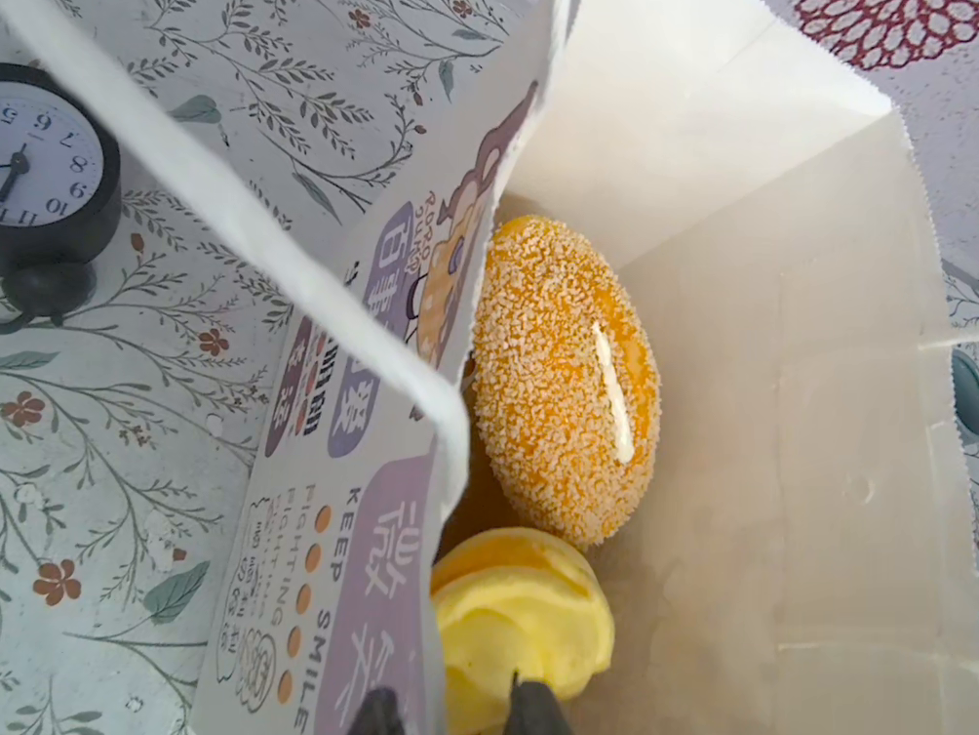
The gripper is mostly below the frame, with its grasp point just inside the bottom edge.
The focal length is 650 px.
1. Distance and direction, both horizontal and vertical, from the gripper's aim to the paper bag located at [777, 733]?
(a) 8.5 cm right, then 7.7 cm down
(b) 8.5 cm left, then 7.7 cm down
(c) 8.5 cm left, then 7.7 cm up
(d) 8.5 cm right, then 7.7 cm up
a
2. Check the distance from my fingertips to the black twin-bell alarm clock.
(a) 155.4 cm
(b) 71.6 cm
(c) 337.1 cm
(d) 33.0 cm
d
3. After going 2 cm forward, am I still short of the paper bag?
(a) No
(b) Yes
b
